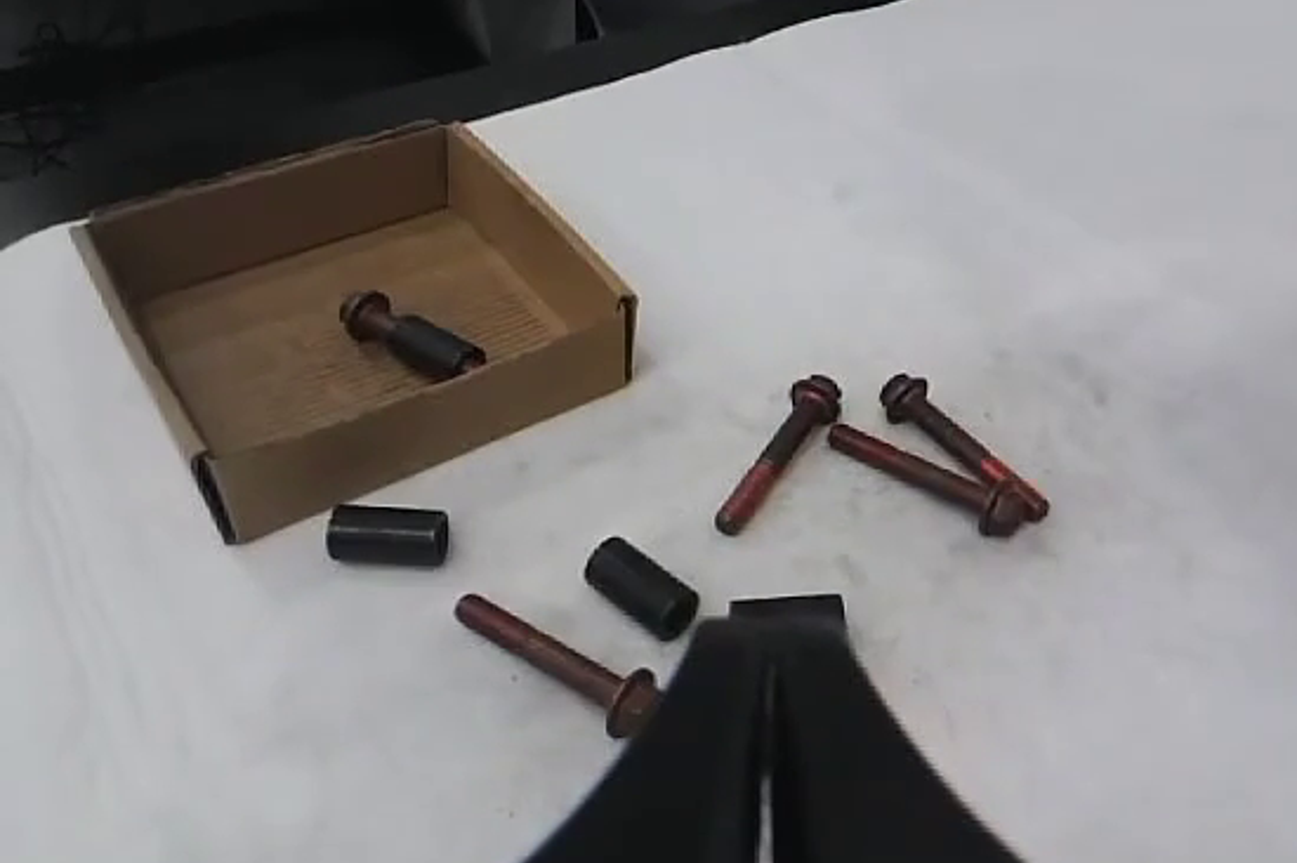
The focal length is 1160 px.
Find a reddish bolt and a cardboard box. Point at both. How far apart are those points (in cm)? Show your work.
Reddish bolt: at (904, 394), depth ≈ 42.0 cm
Cardboard box: at (227, 274), depth ≈ 47.6 cm
Difference across the image ≈ 27.2 cm
Depth difference = 47.6 − 42.0 = 5.6 cm
Distance = √(difference across the image² + depth difference²) = √(27.2² + 5.6²) = 27.8 cm
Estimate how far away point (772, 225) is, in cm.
52.4
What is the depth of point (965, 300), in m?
0.485
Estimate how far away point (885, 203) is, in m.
0.541
